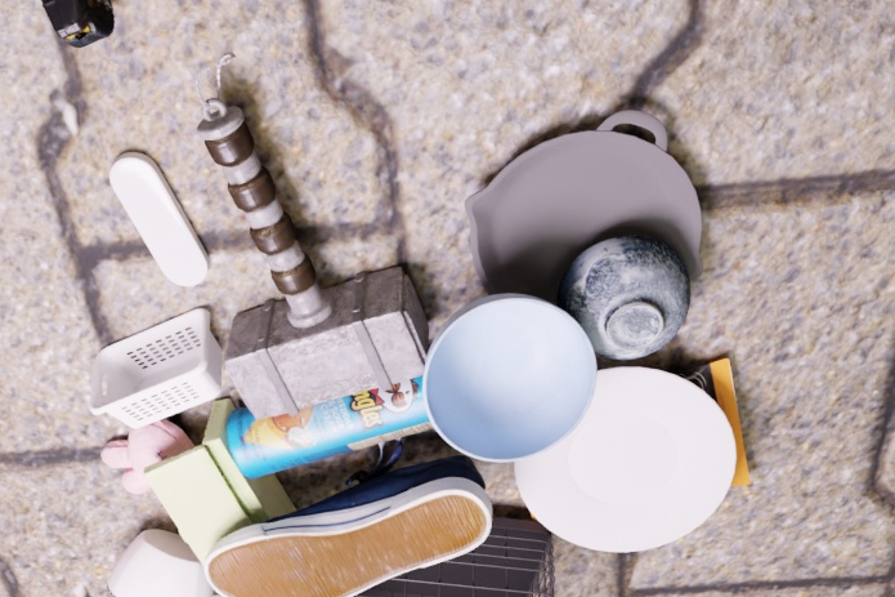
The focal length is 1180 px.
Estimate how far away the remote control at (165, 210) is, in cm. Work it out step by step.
Edge pixels: (122, 153), (197, 285)
Physical size across the line of sight ≈ 13.4 cm
Apparent size = √((197 - 122)² + (285 - 153)²) = 152 px
Distance = focal length × physical size / apparent size = 1180 × 13.4 / 152 = 104.0 cm
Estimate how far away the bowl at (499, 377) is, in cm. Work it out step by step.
Edge pixels: (423, 375), (597, 375)
Physical size across the line of sight ≈ 15.1 cm
Apparent size = 597 - 423 = 174 px
Distance = focal length × physical size / apparent size = 1180 × 15.1 / 174 = 102.4 cm
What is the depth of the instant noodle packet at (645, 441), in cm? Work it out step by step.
Edge pixels: (513, 466), (746, 467)
Physical size across the line of sight ≈ 23.0 cm
Apparent size = √((746 - 513)² + (467 - 466)²) = 233 px
Distance = focal length × physical size / apparent size = 1180 × 23.0 / 233 = 116.5 cm
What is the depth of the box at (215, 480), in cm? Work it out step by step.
Edge pixels: (213, 401), (280, 515)
Physical size across the line of sight ≈ 13.3 cm
Apparent size = √((280 - 213)² + (515 - 401)²) = 132 px
Distance = focal length × physical size / apparent size = 1180 × 13.3 / 132 = 118.9 cm
